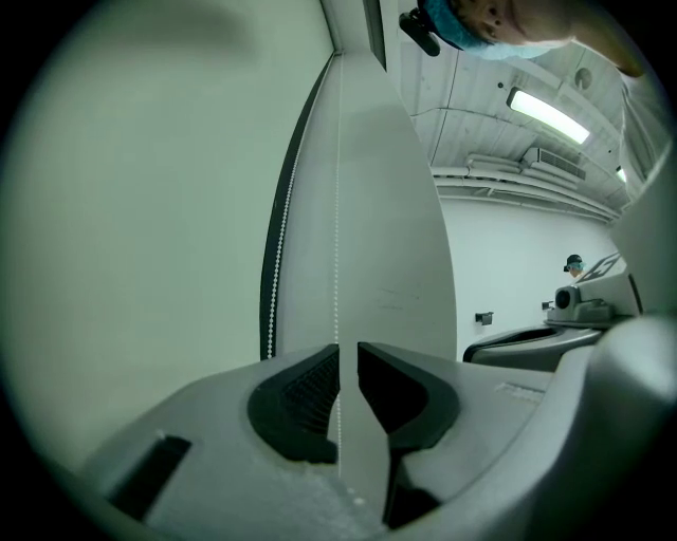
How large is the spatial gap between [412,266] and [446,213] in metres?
1.956

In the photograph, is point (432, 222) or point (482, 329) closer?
point (432, 222)

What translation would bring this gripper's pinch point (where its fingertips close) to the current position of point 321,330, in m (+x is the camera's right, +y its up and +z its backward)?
(-0.033, -0.024, -0.082)

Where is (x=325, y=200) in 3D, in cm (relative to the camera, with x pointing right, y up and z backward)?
(-2.4, 10.5, -23.0)

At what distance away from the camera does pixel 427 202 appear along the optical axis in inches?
7.65

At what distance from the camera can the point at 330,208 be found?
8.87 inches

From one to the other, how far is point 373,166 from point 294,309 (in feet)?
0.809

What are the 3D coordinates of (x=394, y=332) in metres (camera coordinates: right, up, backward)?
(0.061, -0.073, -0.172)

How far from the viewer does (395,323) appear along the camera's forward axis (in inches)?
6.86

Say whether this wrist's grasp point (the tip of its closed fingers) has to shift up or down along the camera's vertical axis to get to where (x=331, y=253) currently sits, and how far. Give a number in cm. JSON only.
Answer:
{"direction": "up", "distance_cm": 7.5}

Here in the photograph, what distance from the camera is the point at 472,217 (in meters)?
1.543

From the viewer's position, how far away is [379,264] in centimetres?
19.3

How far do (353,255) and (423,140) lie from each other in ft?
6.150

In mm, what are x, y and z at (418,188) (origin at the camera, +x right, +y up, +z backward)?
(110, 116, -202)

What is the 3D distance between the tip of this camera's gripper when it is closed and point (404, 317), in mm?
91

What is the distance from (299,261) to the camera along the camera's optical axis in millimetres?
217

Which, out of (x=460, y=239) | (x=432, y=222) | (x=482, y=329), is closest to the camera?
(x=432, y=222)

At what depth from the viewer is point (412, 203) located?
0.199 meters

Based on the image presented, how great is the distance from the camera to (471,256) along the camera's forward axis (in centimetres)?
147.8

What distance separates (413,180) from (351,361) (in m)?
0.263

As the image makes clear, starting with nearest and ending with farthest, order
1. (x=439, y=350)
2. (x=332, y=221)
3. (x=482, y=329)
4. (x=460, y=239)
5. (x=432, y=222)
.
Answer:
(x=439, y=350) < (x=432, y=222) < (x=332, y=221) < (x=482, y=329) < (x=460, y=239)

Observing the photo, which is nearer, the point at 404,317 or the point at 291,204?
the point at 404,317

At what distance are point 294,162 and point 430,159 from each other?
6.463 ft

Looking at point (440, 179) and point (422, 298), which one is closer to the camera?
point (422, 298)

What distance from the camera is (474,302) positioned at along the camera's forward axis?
1380 millimetres

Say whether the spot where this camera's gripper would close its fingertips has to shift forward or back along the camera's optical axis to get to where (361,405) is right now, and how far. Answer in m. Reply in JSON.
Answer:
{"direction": "forward", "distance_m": 0.050}

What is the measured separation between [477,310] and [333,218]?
190.6 centimetres
